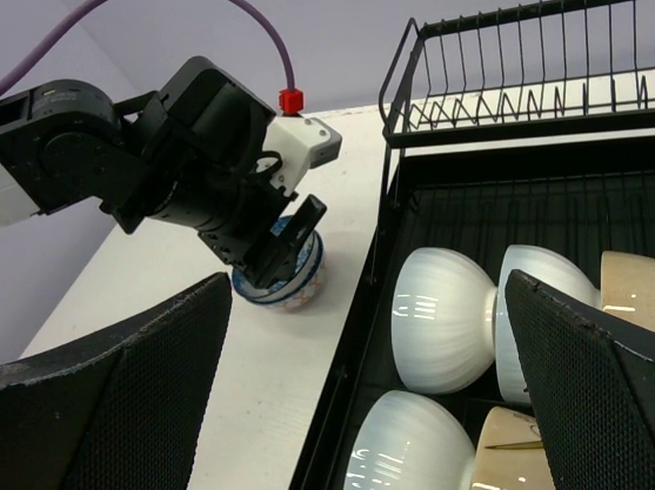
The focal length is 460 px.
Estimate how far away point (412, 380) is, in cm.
33.0
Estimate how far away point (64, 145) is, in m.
0.27
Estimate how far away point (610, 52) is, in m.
0.59
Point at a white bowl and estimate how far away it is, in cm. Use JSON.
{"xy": [442, 301], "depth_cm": 32.4}
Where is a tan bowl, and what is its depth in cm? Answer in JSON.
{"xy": [649, 293], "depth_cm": 27.4}
